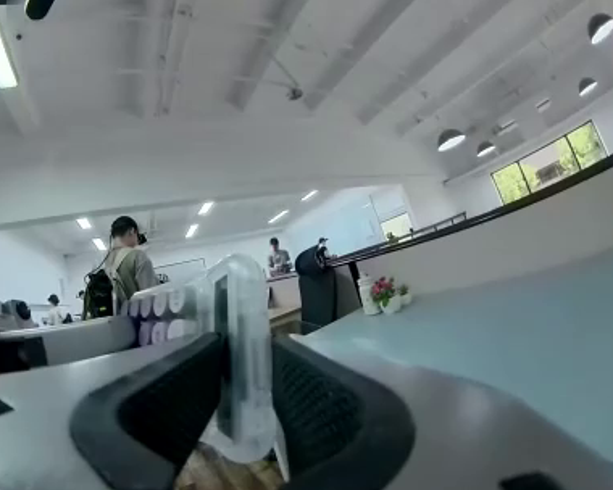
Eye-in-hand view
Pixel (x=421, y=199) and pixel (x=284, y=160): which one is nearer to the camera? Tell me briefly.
The nearer one is pixel (x=284, y=160).
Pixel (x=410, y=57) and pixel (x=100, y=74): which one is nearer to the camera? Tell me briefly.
The nearer one is pixel (x=100, y=74).
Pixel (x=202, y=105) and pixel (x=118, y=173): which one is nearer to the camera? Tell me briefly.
The nearer one is pixel (x=118, y=173).
